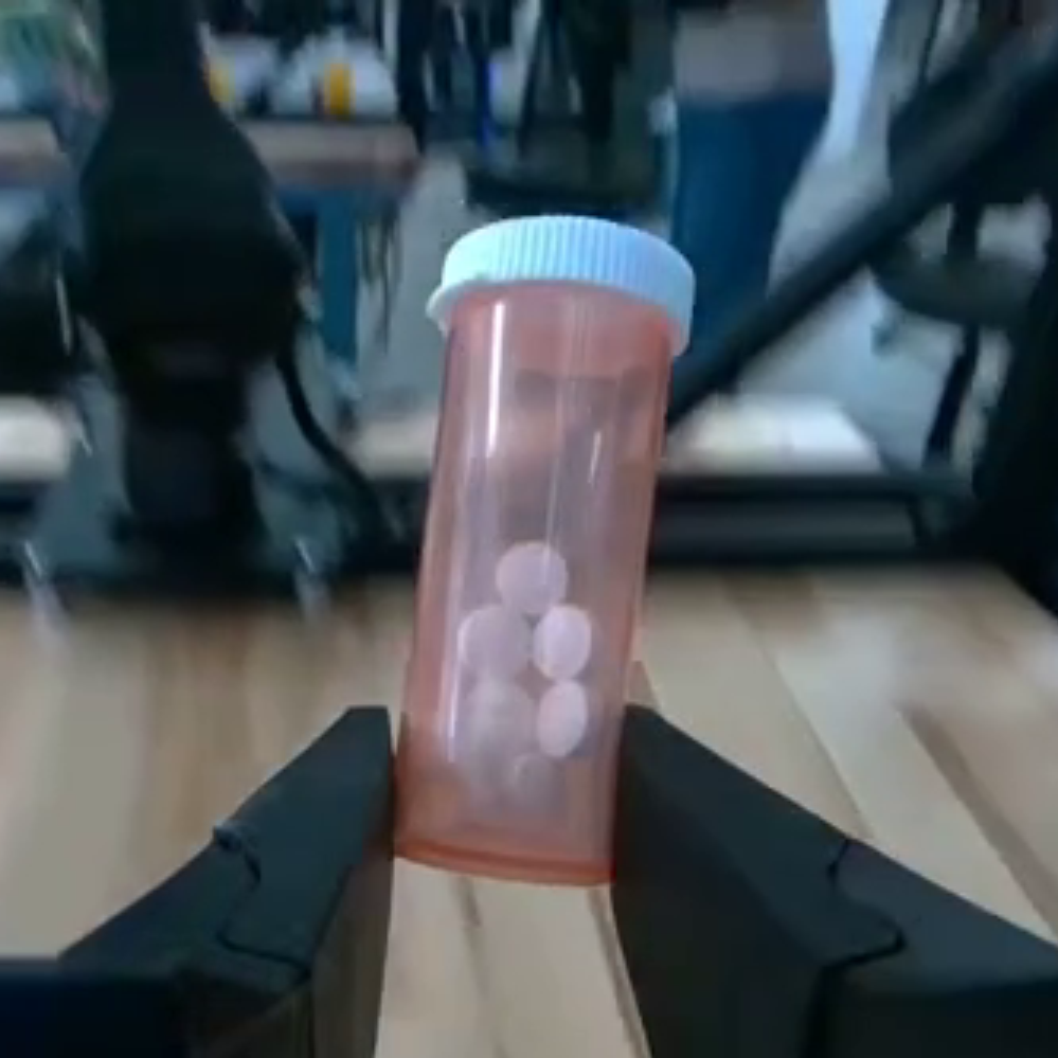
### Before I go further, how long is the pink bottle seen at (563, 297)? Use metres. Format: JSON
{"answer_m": 0.068}

